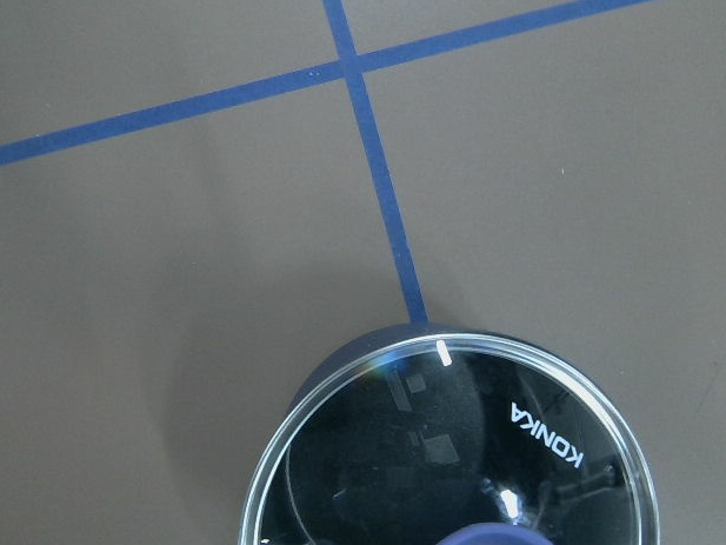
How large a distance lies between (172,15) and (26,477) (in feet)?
0.865

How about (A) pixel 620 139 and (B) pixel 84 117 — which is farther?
(A) pixel 620 139

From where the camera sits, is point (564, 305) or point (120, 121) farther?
point (564, 305)

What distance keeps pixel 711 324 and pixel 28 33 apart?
1.380 feet

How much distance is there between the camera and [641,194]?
0.322 meters

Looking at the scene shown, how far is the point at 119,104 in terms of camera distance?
11.61 inches

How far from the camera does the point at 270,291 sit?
304mm

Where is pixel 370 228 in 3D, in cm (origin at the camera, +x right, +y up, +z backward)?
(0.4, 2.5, -30.9)

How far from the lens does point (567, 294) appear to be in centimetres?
31.9

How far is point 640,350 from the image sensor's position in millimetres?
324

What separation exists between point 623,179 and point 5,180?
34.5 centimetres

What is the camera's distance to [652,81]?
32.1 centimetres

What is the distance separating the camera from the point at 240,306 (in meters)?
0.303

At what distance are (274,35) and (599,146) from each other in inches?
7.71

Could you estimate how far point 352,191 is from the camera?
1.008ft

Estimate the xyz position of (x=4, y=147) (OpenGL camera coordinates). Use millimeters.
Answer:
(-192, 67, -290)

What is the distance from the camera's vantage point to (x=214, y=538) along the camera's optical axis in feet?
0.997

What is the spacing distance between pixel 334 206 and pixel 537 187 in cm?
11.7

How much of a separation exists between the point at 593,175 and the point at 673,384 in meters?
0.133

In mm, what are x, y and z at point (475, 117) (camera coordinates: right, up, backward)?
(64, 89, -312)
